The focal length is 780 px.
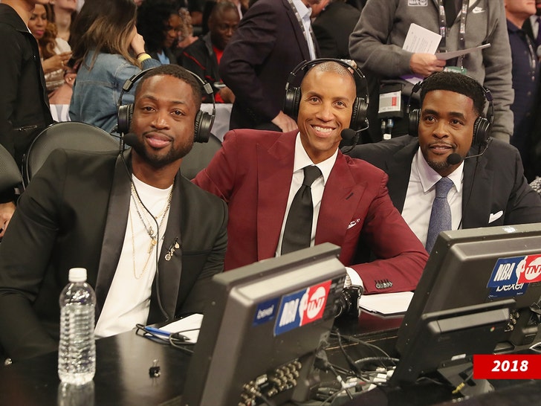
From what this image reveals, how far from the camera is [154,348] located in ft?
6.38

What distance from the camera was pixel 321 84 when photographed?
299 cm

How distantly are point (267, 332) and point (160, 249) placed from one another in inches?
42.3

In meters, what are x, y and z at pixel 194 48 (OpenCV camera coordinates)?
(-0.56, -1.13, 5.71)

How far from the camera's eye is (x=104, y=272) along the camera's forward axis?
2.35 metres

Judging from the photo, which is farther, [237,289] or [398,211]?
[398,211]

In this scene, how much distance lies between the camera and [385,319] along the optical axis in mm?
2305

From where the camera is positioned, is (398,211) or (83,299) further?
(398,211)

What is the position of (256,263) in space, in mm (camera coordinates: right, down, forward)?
(-26, 113, 1462)

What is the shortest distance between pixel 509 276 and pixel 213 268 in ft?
3.44

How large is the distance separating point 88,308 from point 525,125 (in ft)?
13.2

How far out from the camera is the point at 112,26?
12.6 feet

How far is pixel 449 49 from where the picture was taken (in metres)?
3.98

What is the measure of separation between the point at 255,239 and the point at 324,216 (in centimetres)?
27

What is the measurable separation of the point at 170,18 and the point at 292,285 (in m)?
4.00

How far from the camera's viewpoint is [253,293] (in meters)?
1.38

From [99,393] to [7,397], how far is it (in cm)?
18

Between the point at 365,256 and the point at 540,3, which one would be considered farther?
the point at 540,3

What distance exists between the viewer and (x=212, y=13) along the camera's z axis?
579 centimetres

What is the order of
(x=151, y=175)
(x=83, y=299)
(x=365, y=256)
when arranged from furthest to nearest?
(x=365, y=256)
(x=151, y=175)
(x=83, y=299)

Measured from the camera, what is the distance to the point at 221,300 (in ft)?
4.50

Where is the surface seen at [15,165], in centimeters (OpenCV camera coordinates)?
(-98, -14, 301)

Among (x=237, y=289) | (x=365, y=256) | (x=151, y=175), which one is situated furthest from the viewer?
(x=365, y=256)
